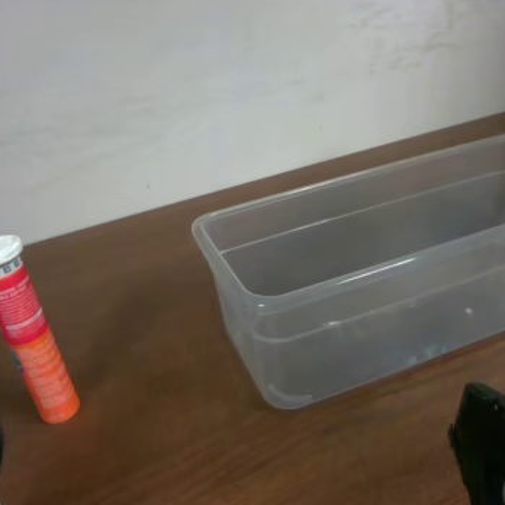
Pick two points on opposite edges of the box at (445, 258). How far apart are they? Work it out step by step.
True span ≈ 15.7 cm
Edges: (412, 158), (473, 341)
Apparent span = √((473 - 412)² + (341 - 158)²) = 193 px
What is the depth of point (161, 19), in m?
0.570
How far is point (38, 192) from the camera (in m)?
0.600
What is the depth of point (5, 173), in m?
0.577
